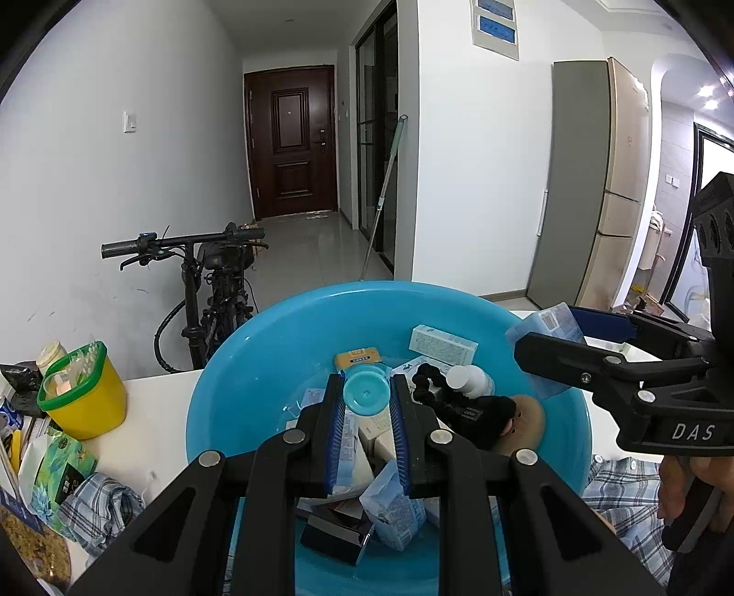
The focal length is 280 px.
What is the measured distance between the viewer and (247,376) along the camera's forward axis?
258 mm

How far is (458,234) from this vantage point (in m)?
1.507

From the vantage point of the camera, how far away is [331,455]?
7.6 centimetres

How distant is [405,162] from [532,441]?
150.6 centimetres

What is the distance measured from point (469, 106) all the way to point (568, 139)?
67.2 cm

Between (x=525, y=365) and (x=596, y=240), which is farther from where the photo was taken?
(x=596, y=240)

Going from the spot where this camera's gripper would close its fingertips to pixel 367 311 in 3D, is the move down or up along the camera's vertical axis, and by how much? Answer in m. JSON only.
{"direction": "up", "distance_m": 0.033}

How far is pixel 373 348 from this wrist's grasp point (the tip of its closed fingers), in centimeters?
23.0

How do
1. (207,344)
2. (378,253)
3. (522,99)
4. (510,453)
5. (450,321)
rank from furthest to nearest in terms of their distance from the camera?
(378,253), (522,99), (207,344), (450,321), (510,453)

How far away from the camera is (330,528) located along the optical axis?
13.9 centimetres

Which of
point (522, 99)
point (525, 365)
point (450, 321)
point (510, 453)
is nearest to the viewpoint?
point (525, 365)

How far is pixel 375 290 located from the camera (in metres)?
0.353

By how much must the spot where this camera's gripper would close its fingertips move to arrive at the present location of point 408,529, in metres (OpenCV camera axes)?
(0.031, 0.127, 0.029)

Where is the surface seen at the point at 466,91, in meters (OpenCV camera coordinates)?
(0.514, -1.119, 1.047)

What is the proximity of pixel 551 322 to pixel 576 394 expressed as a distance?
0.132 meters

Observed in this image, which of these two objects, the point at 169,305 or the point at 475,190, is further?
the point at 475,190

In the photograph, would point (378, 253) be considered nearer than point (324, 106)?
Yes

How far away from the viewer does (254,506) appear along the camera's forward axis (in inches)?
1.99

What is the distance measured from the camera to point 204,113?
1436 mm

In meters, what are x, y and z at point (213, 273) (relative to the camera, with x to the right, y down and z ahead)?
(-0.658, -0.155, 1.079)

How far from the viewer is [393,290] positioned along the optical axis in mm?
352

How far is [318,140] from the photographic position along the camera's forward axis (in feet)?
10.755

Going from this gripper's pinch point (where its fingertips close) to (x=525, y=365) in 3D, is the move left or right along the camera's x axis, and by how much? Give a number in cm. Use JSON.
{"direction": "right", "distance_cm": 7.5}

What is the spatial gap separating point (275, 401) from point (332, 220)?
11.723 feet

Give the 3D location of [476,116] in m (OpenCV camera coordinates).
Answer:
(0.576, -1.013, 1.134)

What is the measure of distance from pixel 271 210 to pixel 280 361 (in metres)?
3.873

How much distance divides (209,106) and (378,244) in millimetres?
1973
